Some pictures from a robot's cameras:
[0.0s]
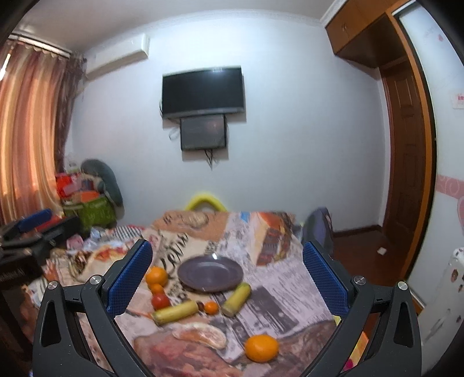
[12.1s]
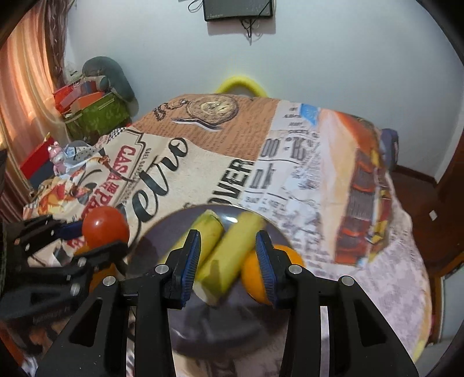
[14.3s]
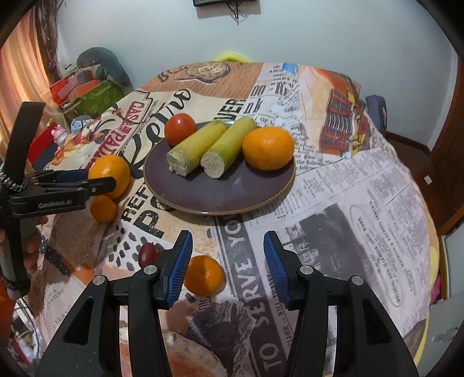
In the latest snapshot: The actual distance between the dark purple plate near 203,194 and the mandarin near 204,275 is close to 0.1 m.
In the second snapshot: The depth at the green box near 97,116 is 1.0 m.
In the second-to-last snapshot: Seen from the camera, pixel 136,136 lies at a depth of 0.4 m.
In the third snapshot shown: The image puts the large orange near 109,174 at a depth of 0.2 m.
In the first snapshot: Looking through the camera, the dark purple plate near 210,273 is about 0.5 m away.
